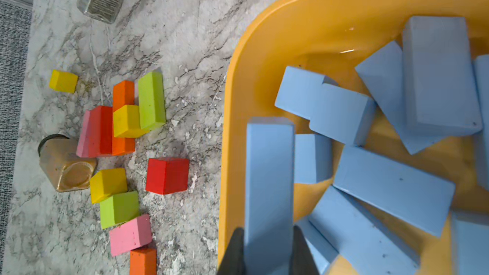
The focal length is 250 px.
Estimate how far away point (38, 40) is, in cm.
60.8
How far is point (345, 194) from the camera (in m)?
0.16
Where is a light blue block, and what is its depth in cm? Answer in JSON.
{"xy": [439, 80], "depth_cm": 12.6}
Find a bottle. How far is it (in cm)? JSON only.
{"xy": [67, 169], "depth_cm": 33.4}
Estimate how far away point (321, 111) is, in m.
0.16
